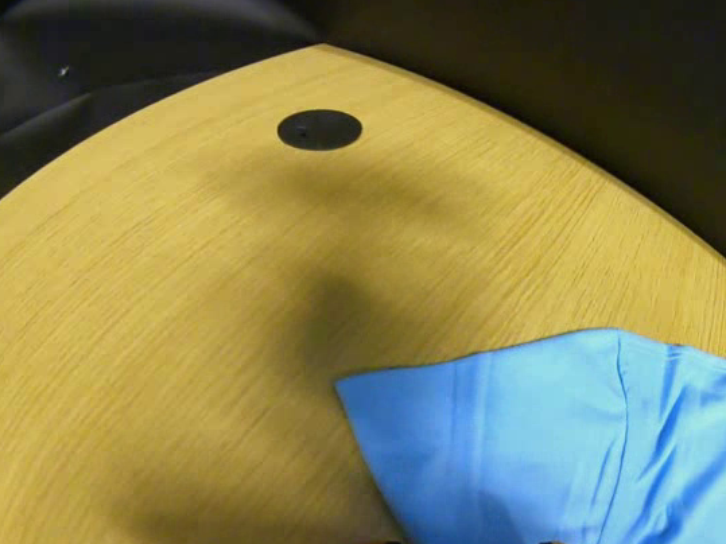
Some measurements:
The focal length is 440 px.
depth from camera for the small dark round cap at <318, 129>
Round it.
0.27 meters from the camera.
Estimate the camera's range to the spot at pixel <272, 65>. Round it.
Estimated at 0.34 meters.
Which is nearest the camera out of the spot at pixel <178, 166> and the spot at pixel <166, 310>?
Should be the spot at pixel <166, 310>.
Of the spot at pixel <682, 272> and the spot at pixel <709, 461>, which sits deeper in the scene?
The spot at pixel <682, 272> is further.
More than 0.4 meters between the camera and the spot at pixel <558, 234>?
no
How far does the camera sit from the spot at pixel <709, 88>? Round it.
It's 0.16 meters away.
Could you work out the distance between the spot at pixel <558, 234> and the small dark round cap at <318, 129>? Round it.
Roughly 0.17 meters in a straight line.
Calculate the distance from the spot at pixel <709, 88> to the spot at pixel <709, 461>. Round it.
Somewhere around 0.24 meters.
